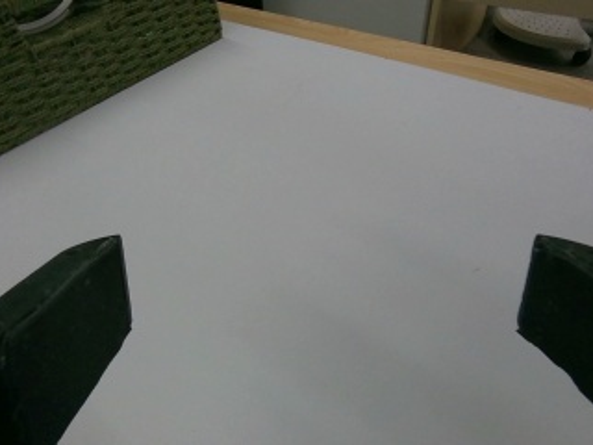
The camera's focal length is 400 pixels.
depth at the point at x=410, y=19 - 1.40 m
more distant of the point at x=497, y=277 / the point at x=100, y=36 - the point at x=100, y=36
closer to viewer the point at x=321, y=343 vs the point at x=434, y=249 - the point at x=321, y=343
depth separation the point at x=199, y=408 to the point at x=301, y=305 - 0.04 m
